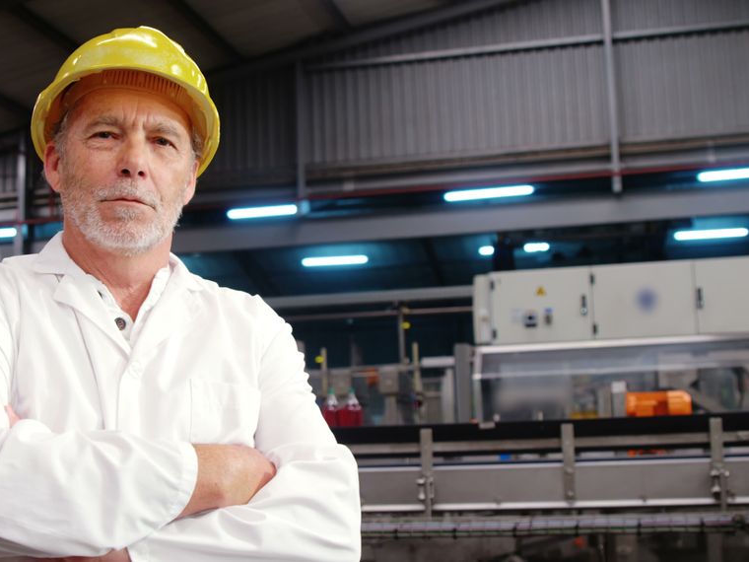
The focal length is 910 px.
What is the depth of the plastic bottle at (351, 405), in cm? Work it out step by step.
Edge pixels: (351, 388), (351, 427)
Actual size ≈ 26.5 cm
Size in the image = 427 − 388 = 39 px
Distance = focal length × actual size ÷ size in the image = 910 × 26.5 ÷ 39 = 618.3 cm
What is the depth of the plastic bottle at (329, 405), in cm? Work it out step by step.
Edge pixels: (330, 387), (333, 427)
Actual size ≈ 27.6 cm
Size in the image = √((333 − 330)² + (427 − 387)²) = 40 px
Distance = focal length × actual size ÷ size in the image = 910 × 27.6 ÷ 40 = 627.9 cm
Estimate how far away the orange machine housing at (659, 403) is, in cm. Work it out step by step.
Edge pixels: (625, 405), (692, 402)
Actual size ≈ 39.0 cm
Size in the image = √((692 − 625)² + (405 − 402)²) = 67 px
Distance = focal length × actual size ÷ size in the image = 910 × 39.0 ÷ 67 = 529.7 cm
